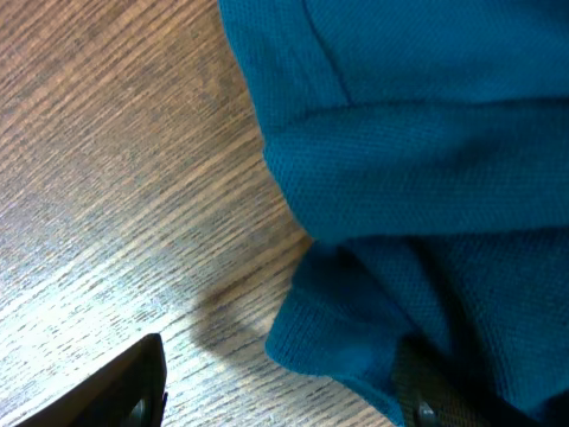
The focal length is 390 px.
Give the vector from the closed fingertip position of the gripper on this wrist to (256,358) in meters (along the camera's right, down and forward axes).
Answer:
(-0.009, 0.005, 0.011)

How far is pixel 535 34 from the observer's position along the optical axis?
8.6 centimetres

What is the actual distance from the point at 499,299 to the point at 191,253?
7.6cm

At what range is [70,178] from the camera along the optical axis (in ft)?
0.36

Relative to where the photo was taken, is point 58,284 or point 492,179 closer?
point 492,179

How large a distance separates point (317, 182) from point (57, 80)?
79 millimetres

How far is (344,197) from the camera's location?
8.7 cm

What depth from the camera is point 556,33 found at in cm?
8.6

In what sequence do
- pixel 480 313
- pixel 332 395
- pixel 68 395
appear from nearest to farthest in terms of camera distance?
pixel 68 395 → pixel 480 313 → pixel 332 395

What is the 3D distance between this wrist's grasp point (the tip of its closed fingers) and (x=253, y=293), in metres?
0.02

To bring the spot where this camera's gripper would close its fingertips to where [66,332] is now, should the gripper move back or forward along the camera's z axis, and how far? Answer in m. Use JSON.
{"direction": "forward", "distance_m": 0.019}

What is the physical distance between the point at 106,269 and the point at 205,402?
4.7cm

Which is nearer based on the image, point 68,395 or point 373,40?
point 68,395

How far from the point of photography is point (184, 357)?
0.11m

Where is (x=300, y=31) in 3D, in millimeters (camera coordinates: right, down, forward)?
(4, -45, 94)

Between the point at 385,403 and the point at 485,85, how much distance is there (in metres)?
0.08

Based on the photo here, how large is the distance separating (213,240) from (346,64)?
0.06 metres

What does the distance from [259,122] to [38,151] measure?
65 millimetres

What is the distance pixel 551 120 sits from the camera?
0.09m

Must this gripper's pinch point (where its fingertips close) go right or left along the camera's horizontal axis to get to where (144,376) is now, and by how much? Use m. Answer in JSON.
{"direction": "left", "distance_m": 0.030}

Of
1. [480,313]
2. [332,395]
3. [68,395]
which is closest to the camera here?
[68,395]

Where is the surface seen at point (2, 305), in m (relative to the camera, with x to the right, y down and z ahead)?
(-0.085, 0.028, 0.116)

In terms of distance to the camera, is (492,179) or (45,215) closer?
(492,179)

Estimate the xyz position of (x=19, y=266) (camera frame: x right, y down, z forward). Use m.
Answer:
(-0.078, 0.016, 0.114)

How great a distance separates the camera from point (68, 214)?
110mm

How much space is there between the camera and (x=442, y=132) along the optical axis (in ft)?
0.28

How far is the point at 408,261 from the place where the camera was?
91 millimetres
